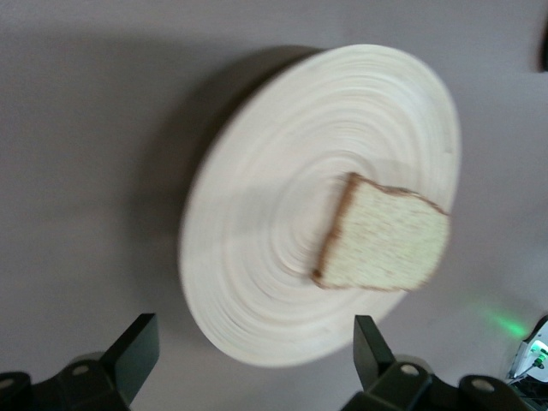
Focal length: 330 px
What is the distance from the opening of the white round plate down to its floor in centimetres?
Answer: 2.9
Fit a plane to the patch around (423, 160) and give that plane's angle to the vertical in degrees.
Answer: 72
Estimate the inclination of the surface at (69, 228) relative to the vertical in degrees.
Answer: 90
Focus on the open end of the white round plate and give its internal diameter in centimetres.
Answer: 28.9
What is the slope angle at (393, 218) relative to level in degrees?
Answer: 12
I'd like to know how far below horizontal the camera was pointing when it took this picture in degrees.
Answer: 52
